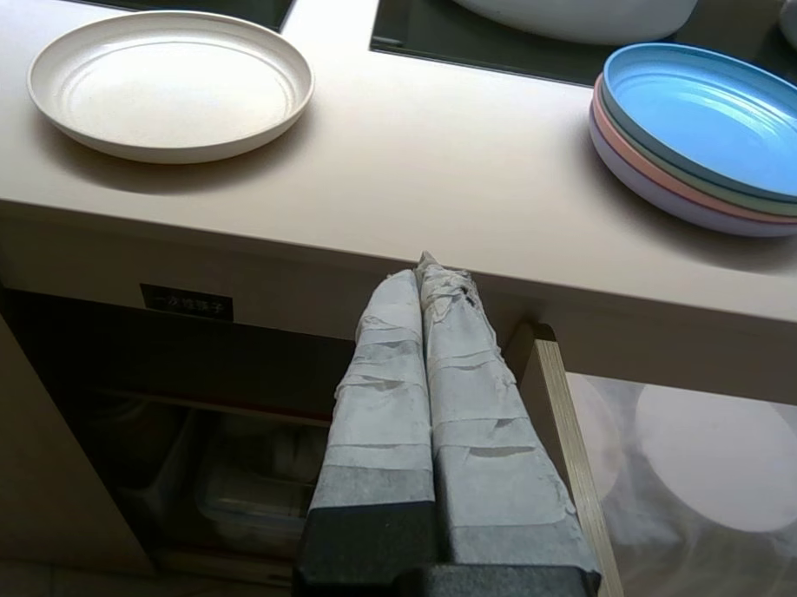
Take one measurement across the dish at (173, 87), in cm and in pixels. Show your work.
Real size ≈ 19.3 cm
Opposite edges: (27, 82), (311, 92)
Size in pixels = √((311 - 27)² + (92 - 82)²) = 284 px
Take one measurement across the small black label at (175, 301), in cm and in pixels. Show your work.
Real size ≈ 6.8 cm
Opposite edges: (142, 296), (232, 310)
Size in pixels = √((232 - 142)² + (310 - 296)²) = 91 px
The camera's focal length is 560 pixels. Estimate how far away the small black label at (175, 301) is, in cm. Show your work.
Distance = focal length × real size / size in pixels = 560 × 6.8 / 91 = 41.8 cm
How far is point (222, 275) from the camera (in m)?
0.376
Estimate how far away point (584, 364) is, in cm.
42.1
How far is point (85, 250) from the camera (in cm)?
37.4
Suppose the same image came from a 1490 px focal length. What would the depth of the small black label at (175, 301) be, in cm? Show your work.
Distance = focal length × real size / size in pixels = 1490 × 6.8 / 91 = 111.3 cm
